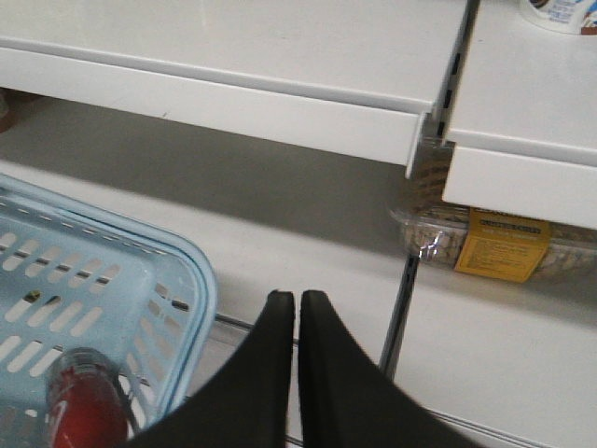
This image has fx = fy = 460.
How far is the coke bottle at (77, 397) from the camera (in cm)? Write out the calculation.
Physical size ≈ 6.1 cm
Edges: (46, 397), (126, 397)
Apparent size = 126 − 46 = 80 px
Distance = focal length × physical size / apparent size = 460 × 6.1 / 80 = 35.1 cm
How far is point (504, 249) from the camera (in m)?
0.46
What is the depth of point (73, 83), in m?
0.31
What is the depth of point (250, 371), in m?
0.08
